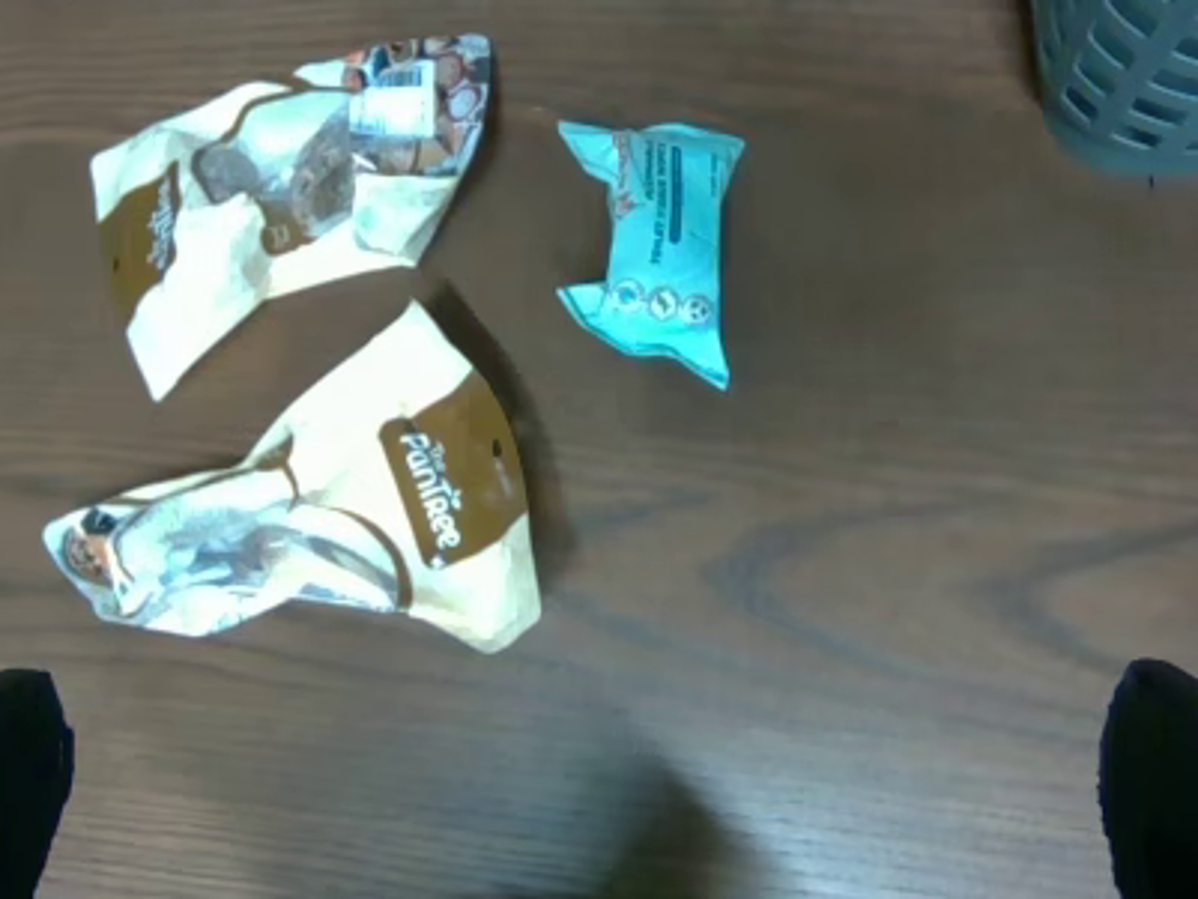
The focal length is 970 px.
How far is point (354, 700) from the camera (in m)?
0.432
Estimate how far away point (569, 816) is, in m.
0.404
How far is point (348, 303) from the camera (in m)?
0.479
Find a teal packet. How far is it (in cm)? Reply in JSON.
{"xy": [652, 309], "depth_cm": 40.4}
